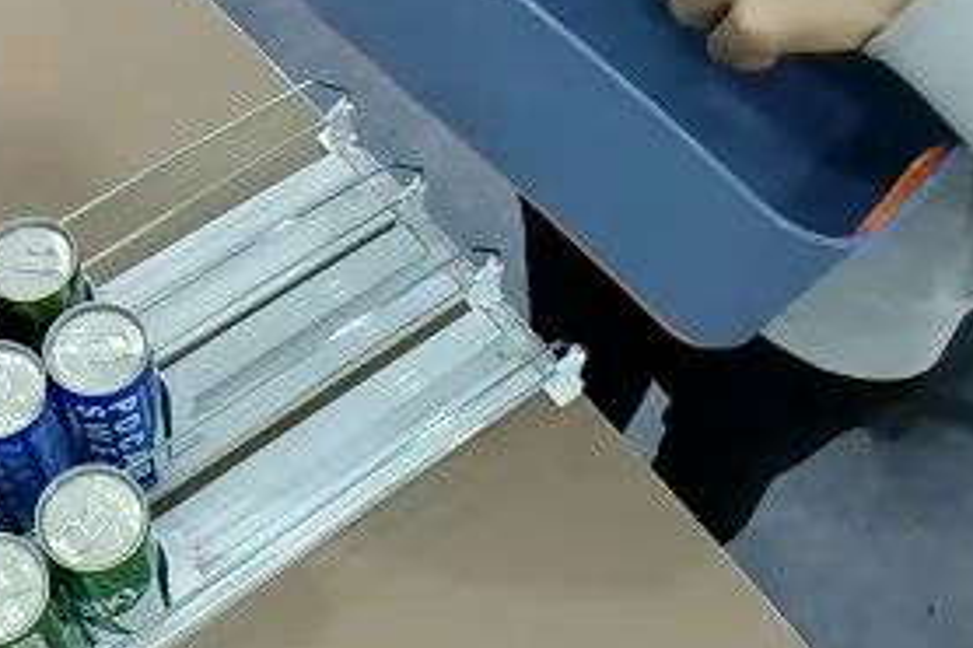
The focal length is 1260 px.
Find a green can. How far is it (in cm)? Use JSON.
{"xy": [96, 530], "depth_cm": 55.5}
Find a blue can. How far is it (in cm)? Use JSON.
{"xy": [1, 411], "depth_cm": 57.4}
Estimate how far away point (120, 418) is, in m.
0.611
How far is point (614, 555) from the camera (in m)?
0.720
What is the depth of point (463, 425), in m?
0.739
